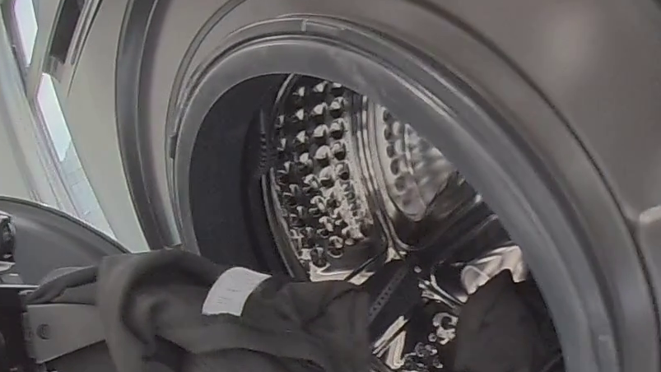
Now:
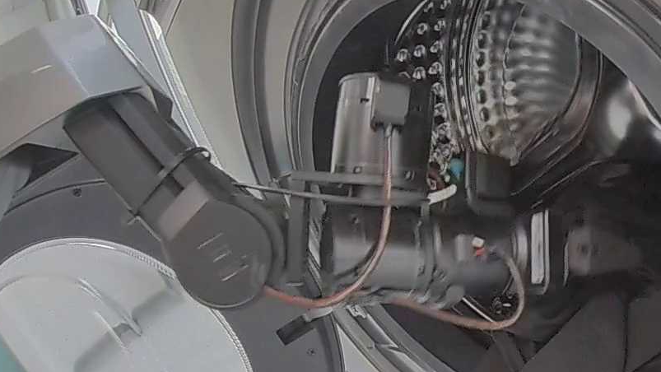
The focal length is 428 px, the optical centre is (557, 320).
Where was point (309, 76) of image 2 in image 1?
[180, 151]
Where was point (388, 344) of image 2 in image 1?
out of view
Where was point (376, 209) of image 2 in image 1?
moved
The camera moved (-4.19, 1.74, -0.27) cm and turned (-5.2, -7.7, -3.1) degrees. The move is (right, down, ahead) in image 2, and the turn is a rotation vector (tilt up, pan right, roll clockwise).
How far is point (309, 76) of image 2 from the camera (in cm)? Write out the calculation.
Same point in image 1: (180, 151)
Lens distortion: too large to triangulate
Depth ≈ 21.2 cm
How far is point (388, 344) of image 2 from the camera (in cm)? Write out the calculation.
Same point in image 1: out of view, so can't triangulate
Depth ≈ 38.8 cm
